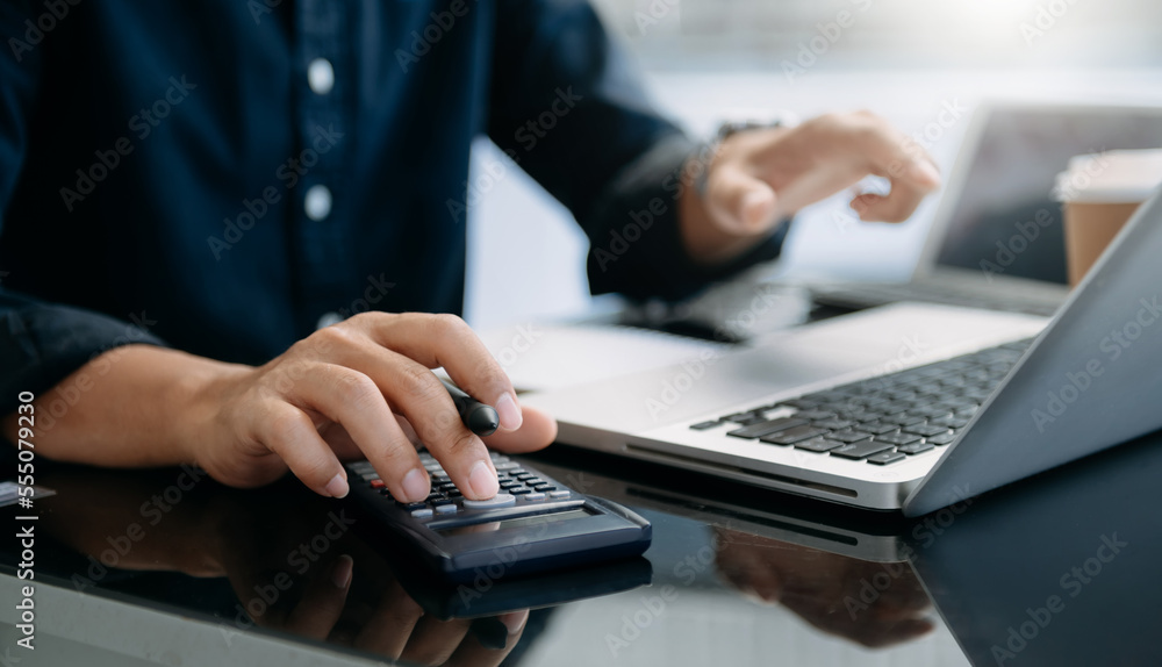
farther from camera: the black calculator than the laptop keyboard at x=881, y=410?
Options: Yes | No
No
Say the depth of the spot at x=84, y=372.
Options: 39.5 centimeters | 165.7 centimeters | 80.9 centimeters
80.9 centimeters
Range to the spot at x=217, y=212?
Options: 110.9 centimeters | 59.0 centimeters
110.9 centimeters
Does the spot at x=61, y=382 fall at a range of less than 37 centimeters from the camera?
Options: Yes | No
No
